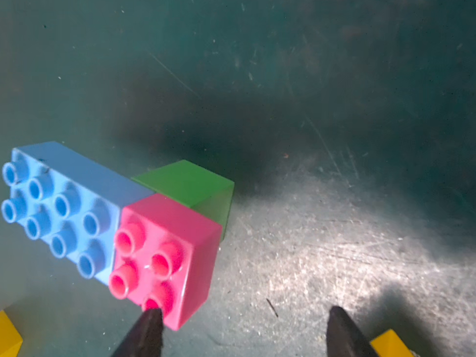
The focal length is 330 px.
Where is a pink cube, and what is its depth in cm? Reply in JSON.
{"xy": [166, 241], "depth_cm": 11.1}
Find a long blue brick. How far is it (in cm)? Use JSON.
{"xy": [68, 200], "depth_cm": 12.3}
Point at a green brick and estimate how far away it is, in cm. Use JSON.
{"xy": [183, 180], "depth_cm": 15.2}
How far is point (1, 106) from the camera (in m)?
0.251
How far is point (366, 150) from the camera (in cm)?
13.4
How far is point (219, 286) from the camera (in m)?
0.175
